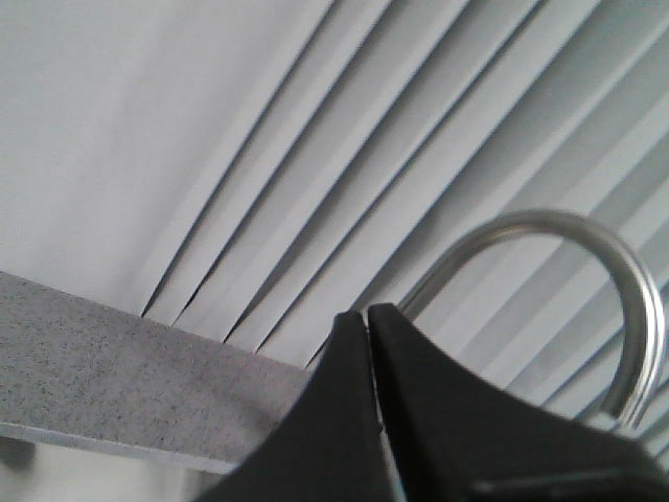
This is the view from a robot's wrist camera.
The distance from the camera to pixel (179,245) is 0.56 meters.
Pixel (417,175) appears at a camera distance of 0.57 meters.
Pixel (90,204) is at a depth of 0.52 meters.
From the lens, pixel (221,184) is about 0.54 meters away.
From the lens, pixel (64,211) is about 0.51 meters away.
